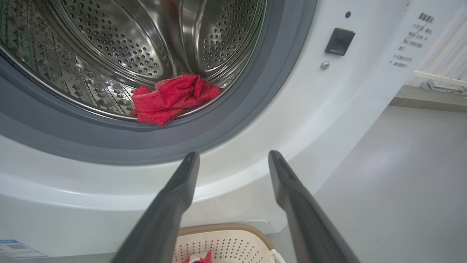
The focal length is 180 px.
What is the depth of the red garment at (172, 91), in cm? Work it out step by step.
Actual size: about 5.1 cm
Endpoints: (169, 78), (179, 114)
Size in pixels = sqrt((179 - 169)^2 + (114 - 78)^2) = 37 px
Distance from the camera = focal length * actual size / size in pixels = 180 * 5.1 / 37 = 24.8 cm
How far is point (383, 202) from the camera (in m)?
0.58
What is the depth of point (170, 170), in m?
0.23
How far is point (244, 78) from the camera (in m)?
0.20
